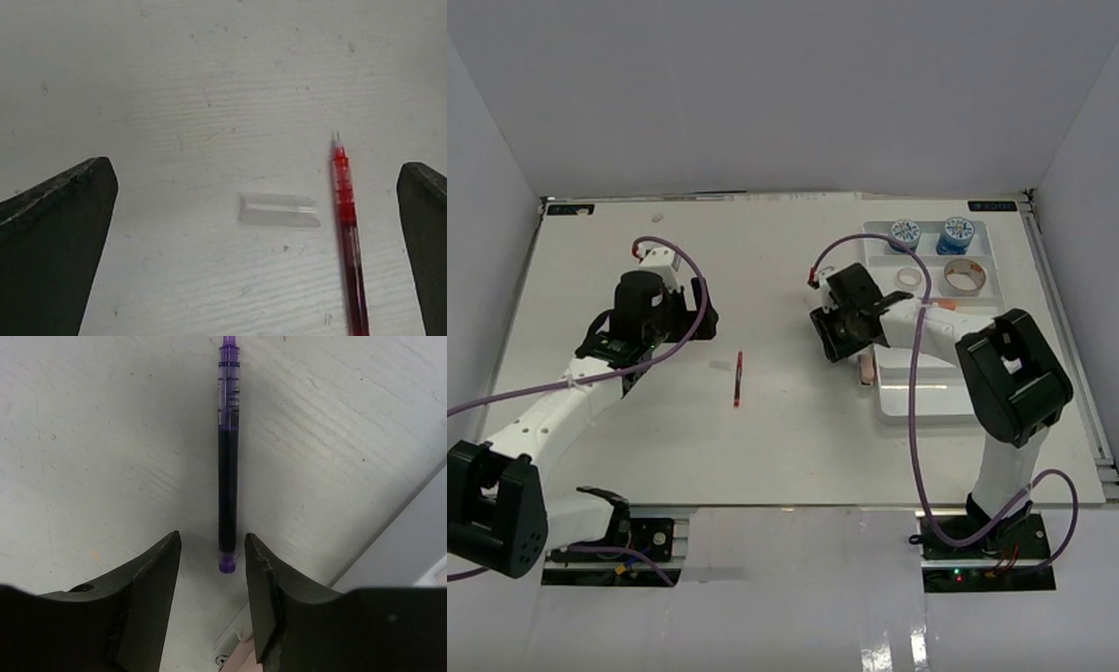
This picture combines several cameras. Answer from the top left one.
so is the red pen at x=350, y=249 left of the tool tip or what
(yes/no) No.
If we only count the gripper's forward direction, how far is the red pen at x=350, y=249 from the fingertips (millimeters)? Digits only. 41
